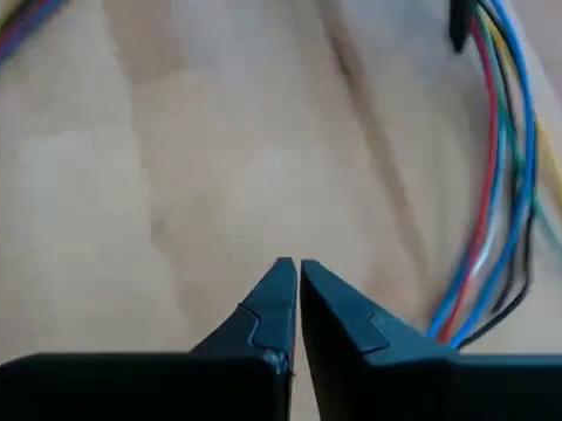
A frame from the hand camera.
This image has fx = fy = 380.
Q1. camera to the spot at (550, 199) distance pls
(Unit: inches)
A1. About 6.2 inches

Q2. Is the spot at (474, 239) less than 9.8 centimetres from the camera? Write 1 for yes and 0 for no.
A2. 0

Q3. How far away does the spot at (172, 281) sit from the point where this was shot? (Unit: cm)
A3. About 14.0 centimetres

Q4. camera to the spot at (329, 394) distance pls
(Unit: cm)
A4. About 7.6 centimetres

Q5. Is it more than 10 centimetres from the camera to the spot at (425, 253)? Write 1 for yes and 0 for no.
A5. 1

